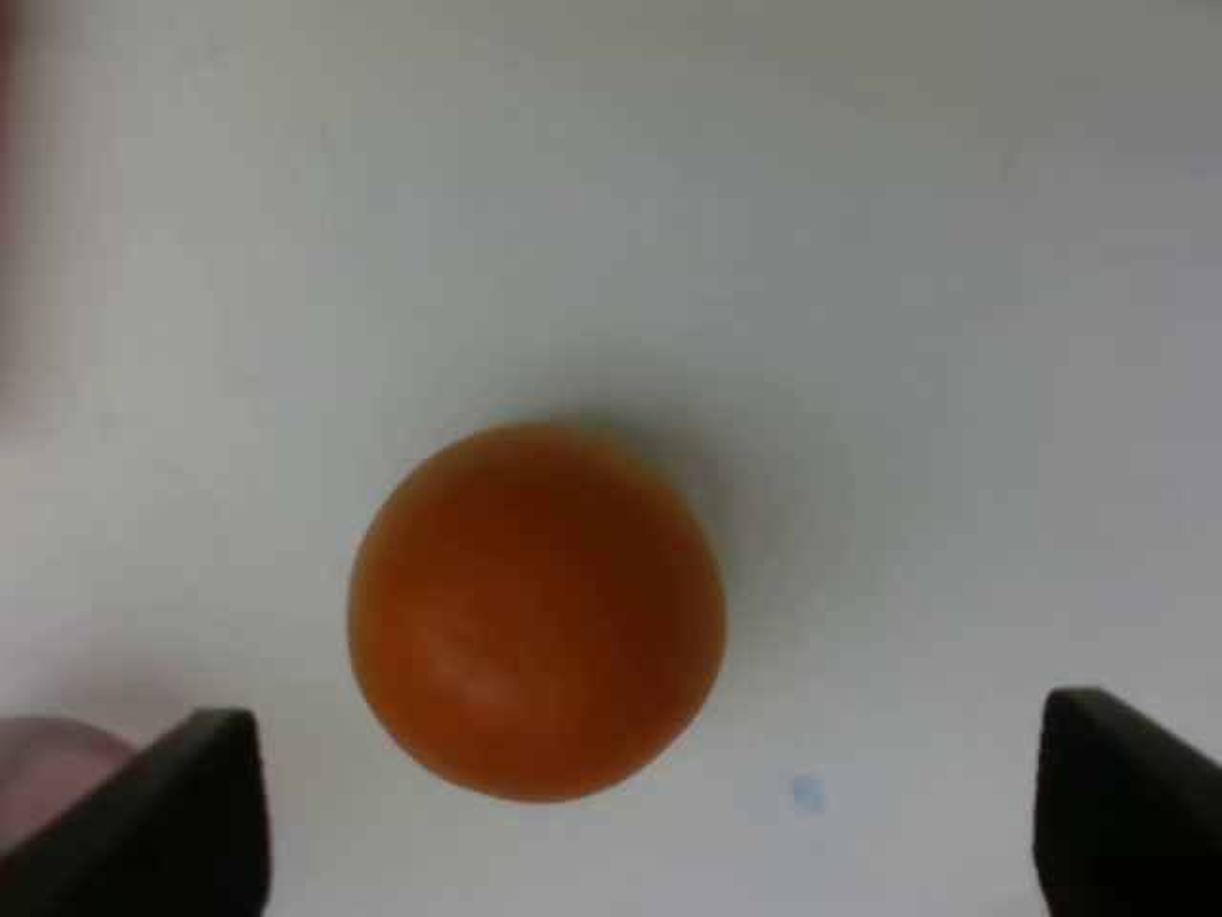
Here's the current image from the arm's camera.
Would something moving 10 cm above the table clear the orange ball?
yes
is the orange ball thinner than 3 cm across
no
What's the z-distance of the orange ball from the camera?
17.5 cm
